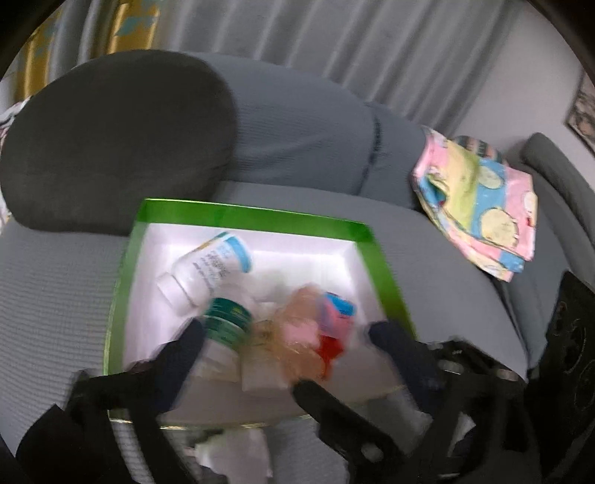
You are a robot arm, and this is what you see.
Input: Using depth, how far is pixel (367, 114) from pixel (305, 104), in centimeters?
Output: About 18.5 cm
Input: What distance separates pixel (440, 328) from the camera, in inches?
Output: About 13.0 in
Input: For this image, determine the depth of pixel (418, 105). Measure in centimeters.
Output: About 88.8 cm
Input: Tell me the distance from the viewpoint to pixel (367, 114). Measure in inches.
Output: About 18.5 in
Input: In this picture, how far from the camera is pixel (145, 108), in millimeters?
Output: About 200 mm
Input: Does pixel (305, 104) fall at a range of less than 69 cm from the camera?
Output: Yes
